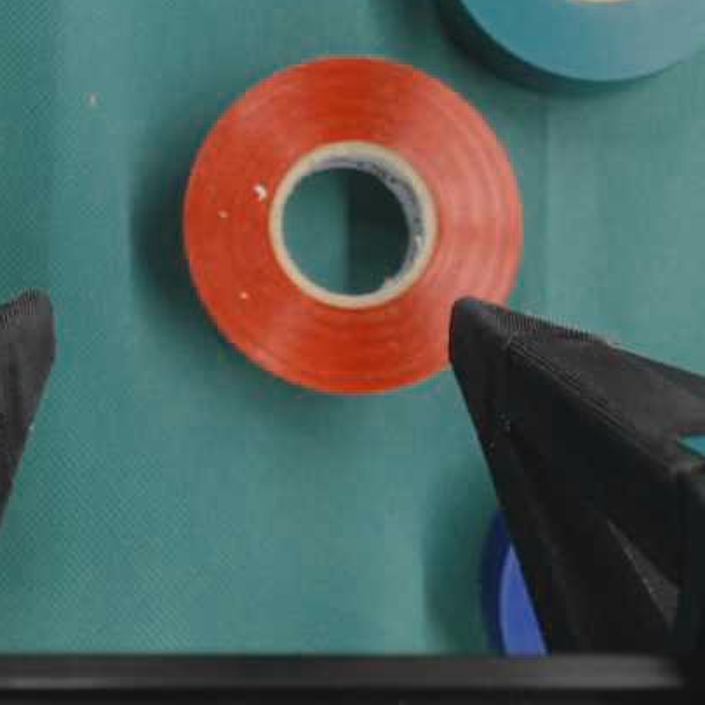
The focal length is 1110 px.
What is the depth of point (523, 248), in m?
0.26
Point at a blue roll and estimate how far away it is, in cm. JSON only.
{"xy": [545, 26], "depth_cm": 24.9}
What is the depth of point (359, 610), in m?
0.25
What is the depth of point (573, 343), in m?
0.13
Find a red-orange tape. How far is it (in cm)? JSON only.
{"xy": [378, 117], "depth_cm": 24.4}
